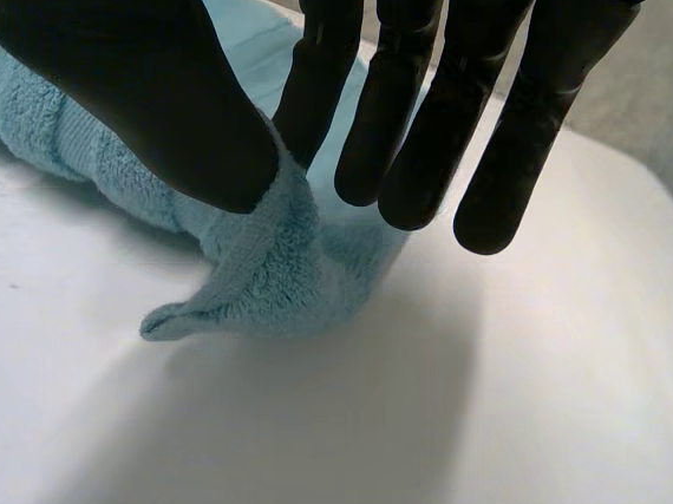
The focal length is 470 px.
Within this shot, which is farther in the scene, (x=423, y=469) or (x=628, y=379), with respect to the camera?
(x=628, y=379)

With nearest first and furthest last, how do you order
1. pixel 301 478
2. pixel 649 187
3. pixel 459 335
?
pixel 301 478, pixel 459 335, pixel 649 187

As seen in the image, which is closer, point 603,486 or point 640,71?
point 603,486

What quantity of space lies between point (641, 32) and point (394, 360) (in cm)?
58.6

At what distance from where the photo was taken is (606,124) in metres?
0.60

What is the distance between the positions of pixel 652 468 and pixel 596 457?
25 mm

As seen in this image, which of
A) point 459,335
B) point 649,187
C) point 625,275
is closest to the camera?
point 459,335

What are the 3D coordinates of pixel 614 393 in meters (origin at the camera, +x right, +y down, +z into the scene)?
(0.118, 0.060, 0.196)

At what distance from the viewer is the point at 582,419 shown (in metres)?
0.18

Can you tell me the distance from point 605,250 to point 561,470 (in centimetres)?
20.4

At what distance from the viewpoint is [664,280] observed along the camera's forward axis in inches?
12.15

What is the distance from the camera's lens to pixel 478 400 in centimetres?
16.9

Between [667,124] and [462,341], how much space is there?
0.57m

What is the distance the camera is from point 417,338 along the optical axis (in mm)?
183

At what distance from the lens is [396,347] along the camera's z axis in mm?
176

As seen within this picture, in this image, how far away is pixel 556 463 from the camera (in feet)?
0.52

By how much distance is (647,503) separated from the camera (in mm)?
159

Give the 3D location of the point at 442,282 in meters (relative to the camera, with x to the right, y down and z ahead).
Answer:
(0.048, 0.014, 0.212)

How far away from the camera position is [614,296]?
0.26m

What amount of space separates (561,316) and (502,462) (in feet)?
0.34

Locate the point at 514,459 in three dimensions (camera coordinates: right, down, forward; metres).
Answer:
(0.058, 0.068, 0.153)

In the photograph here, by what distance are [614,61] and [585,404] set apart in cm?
53.8
